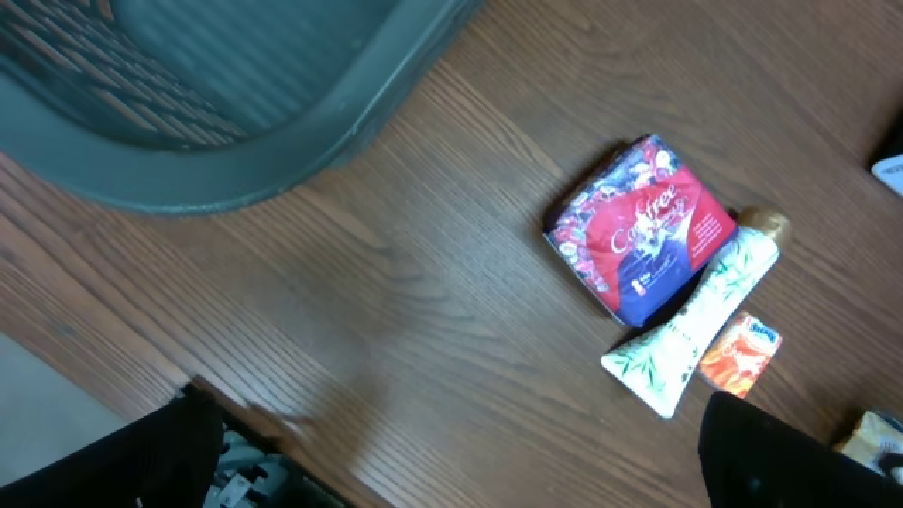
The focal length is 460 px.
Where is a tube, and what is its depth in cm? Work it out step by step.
Pixel: (653, 361)
Opposite edges: (633, 390), (782, 215)
Span in the image = √((782 - 633)² + (390 - 215)²) = 230 px
Real span ≈ 21.7 cm
Distance from the camera = focal length · real span / span in the image = 460 · 21.7 / 230 = 43.4 cm
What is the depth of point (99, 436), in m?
0.388
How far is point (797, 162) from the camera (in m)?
0.462
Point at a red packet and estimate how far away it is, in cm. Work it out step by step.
Pixel: (735, 360)
Opposite edges: (716, 387), (761, 322)
Span in the image = √((761 - 716)² + (387 - 322)²) = 79 px
Real span ≈ 7.5 cm
Distance from the camera = focal length · real span / span in the image = 460 · 7.5 / 79 = 43.7 cm
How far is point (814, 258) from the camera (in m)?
0.469
